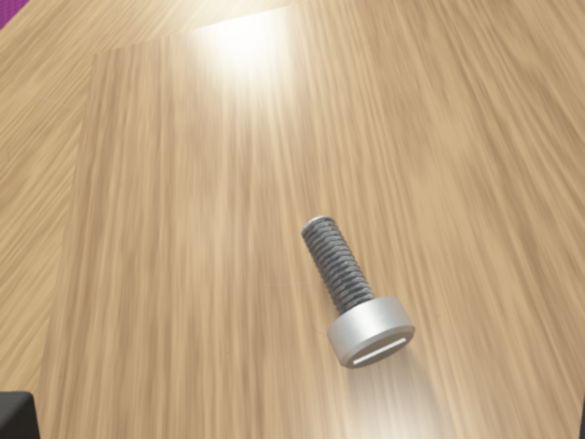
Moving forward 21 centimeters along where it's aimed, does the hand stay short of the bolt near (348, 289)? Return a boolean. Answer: False
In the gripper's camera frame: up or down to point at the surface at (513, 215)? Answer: Up.
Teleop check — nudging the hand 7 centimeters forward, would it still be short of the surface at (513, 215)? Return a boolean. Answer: True
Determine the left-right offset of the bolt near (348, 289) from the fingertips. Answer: Right: 1.7 centimeters.
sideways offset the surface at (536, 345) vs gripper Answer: Right: 8.6 centimeters.
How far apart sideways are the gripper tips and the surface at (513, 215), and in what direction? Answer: Right: 9.0 centimeters.
